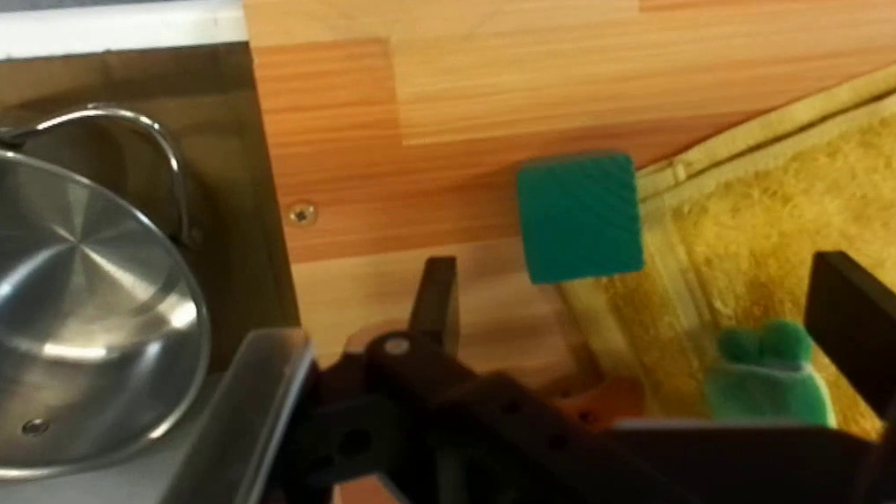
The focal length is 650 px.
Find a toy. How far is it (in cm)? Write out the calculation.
Position in the image: (765, 389)
Endpoints: (710, 370), (817, 374)
Size in pixels = √((817 - 710)² + (374 - 370)²) = 107 px
Actual size ≈ 2.9 cm
Distance from the camera = focal length × actual size / size in pixels = 650 × 2.9 / 107 = 17.6 cm
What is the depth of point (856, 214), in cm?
19.7
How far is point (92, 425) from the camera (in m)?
0.244
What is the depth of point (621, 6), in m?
0.180
